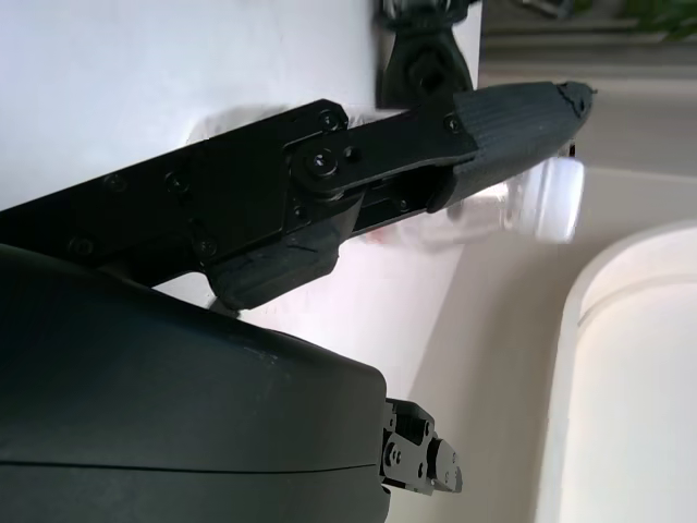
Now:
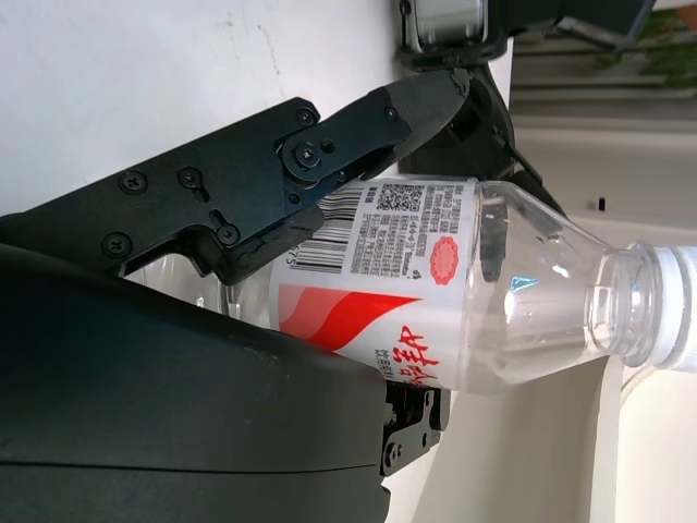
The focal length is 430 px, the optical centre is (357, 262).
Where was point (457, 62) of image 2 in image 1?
[425, 26]
